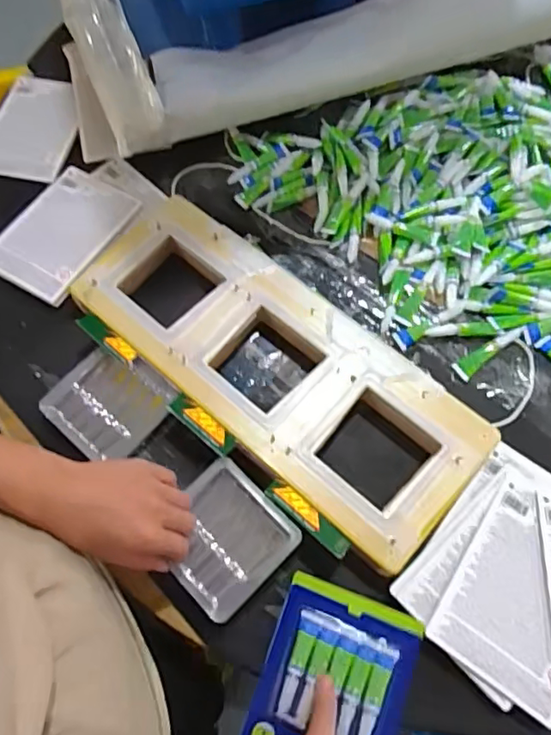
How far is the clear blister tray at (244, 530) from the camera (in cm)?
50.2
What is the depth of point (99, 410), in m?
0.554
